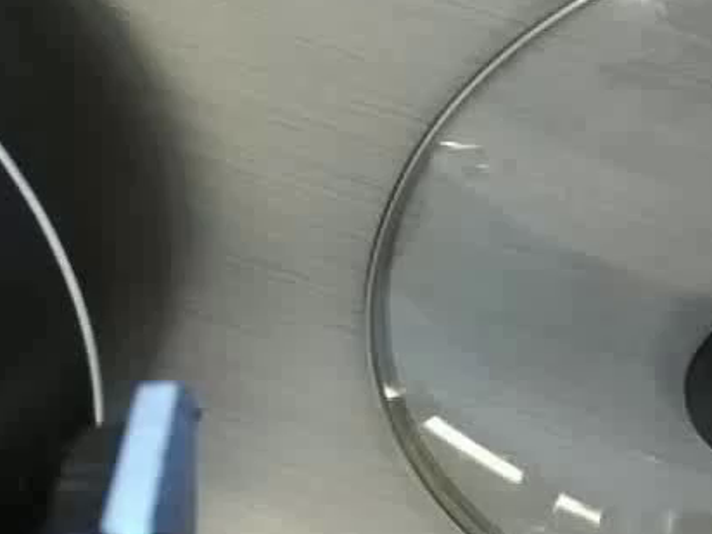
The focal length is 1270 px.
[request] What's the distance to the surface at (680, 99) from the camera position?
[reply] 35.1 cm
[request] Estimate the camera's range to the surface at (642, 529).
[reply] 42.8 cm
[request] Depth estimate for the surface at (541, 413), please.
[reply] 41.0 cm
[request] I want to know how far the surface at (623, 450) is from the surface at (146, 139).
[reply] 18.1 cm
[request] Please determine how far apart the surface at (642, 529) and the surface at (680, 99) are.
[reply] 15.4 cm
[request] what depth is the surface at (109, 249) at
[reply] 33.9 cm
